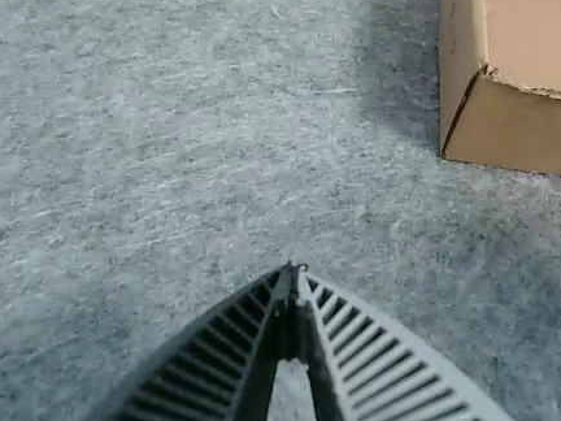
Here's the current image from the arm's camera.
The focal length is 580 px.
(1) Check which of point (130, 144) and point (18, 281) is farther from the camera.
Solution: Point (130, 144).
(2) Depth to point (1, 3), please. Write numbers in words.
Solution: Eleven inches.
(3) Please tell me the depth of point (92, 56) as seen from the camera. Write numbers in words.
Solution: Ten inches.
(4) What distance is point (385, 237) from the camera at? Write numbers in words.
Solution: Eight inches.
(5) Point (486, 186) — depth? Write numbers in words.
Solution: Nine inches.
(6) How far is point (92, 56) from point (553, 211)? Write numbers in words.
Solution: Eight inches.
(7) Any idea how far point (385, 237) is from point (486, 186)? Write numbers in words.
Solution: Two inches.
(8) How far are point (130, 144) and point (1, 3) from each other? Write numbers in words.
Solution: Four inches.
